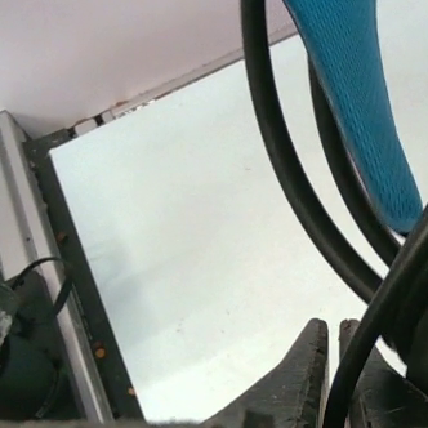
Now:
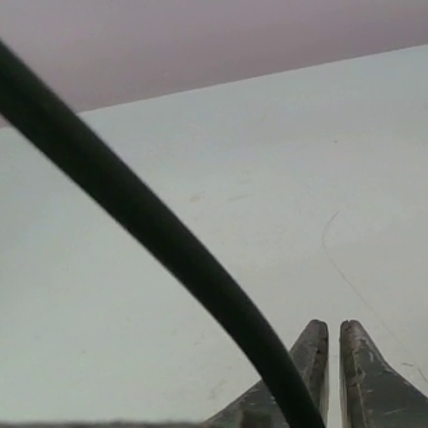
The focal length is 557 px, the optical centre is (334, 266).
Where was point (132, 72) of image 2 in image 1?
[234, 16]
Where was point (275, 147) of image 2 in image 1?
[404, 90]
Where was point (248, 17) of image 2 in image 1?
out of view
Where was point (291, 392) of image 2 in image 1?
on the gripper
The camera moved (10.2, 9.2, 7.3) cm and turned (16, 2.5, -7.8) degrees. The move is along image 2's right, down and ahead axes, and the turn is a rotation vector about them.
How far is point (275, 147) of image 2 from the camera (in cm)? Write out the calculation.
Same point in image 1: (404, 90)
Lens distortion: small
With the camera's turn undone = (404, 90) rotated by (-16, -2.5, 7.8) degrees = (389, 260)
Shift in x = 389 - 275 = 114 px
Pixels from centre = 389 - 334 = 55 px
Depth = (focal length · move right - pixels from centre · move ahead) / shift = (557 · 10.2 - 55 · 7.3) / 114 = (5681.4 - 401.5) / 114 = 5279.9 / 114 = 46.3 cm
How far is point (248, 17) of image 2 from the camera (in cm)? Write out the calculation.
Same point in image 1: out of view, so can't triangulate
Depth by eye ≈ 58.8 cm
